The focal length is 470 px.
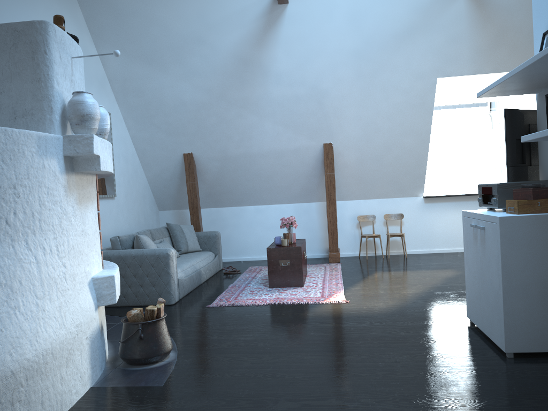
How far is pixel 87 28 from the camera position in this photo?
20.4ft

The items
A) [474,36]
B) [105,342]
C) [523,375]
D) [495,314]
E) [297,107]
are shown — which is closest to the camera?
[523,375]

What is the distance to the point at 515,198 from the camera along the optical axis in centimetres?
318

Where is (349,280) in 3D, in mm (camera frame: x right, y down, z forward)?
(950, 943, 5997)

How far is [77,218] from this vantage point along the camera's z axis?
310 centimetres

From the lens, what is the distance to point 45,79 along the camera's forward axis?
9.66 ft

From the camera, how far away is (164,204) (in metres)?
8.33

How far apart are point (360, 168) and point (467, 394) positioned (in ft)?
17.2

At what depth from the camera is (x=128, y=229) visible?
715cm

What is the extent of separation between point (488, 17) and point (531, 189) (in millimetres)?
3711

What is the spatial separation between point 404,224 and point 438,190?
0.84 metres

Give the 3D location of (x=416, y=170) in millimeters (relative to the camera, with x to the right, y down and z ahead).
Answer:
(2256, -557, 7537)

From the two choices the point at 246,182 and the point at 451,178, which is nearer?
the point at 246,182

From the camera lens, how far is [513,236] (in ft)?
9.97

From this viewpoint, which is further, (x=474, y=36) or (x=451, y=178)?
(x=451, y=178)

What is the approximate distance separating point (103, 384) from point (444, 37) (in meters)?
5.55

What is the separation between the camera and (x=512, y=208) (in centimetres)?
318

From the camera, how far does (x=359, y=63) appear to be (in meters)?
6.38

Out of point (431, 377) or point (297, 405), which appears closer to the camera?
point (297, 405)

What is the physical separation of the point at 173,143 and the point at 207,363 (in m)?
4.76

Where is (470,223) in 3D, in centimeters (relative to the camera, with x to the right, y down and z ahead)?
(153, 14, 369)

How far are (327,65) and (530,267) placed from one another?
13.7 feet

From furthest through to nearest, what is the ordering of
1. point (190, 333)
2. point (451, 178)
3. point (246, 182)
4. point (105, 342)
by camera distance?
point (451, 178)
point (246, 182)
point (190, 333)
point (105, 342)
